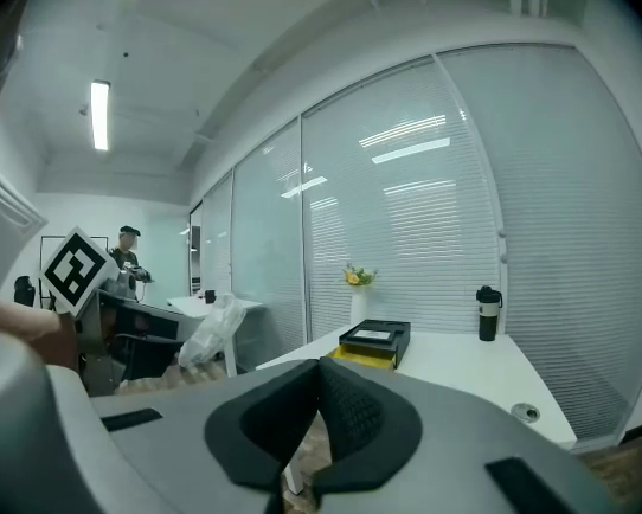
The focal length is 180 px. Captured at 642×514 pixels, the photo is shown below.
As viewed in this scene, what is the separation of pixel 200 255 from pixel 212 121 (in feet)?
7.038

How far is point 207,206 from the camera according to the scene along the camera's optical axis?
2.445 metres

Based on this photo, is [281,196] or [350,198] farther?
[281,196]

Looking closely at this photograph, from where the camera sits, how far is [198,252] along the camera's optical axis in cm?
287.8

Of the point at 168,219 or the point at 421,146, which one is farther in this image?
the point at 168,219

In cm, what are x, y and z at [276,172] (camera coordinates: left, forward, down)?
(38.0, 145.1, -73.0)

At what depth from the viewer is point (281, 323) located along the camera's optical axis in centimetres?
133.3

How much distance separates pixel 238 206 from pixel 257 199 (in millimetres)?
368

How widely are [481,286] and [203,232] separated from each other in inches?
125.64

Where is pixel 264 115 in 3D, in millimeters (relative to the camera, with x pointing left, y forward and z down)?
(624, 1674, -1578)

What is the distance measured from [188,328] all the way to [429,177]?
3.341 ft

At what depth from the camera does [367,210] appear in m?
0.956

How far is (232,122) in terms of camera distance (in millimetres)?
2179

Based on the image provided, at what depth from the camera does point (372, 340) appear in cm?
52.8

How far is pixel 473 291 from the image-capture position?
24.64 inches

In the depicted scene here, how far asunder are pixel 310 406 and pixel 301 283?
1.111m

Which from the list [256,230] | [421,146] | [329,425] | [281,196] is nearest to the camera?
[329,425]

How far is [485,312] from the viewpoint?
515 millimetres

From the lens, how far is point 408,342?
0.609 m

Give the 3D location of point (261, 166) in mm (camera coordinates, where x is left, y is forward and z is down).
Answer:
(580, 1611, -885)

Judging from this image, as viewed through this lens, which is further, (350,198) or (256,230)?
(256,230)

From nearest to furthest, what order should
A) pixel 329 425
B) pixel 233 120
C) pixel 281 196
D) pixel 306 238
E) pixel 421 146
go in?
pixel 329 425
pixel 421 146
pixel 306 238
pixel 281 196
pixel 233 120

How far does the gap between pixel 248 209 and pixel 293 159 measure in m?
0.675
